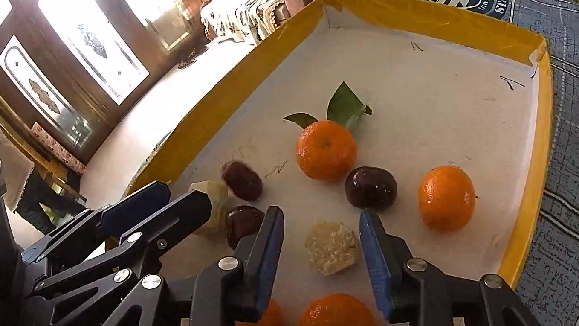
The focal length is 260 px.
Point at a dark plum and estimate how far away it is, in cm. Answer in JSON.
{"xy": [369, 187], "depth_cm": 13.6}
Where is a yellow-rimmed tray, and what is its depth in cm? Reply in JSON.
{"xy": [455, 85], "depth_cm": 18.4}
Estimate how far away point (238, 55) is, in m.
2.004
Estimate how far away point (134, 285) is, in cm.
6.1
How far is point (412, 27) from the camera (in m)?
0.221
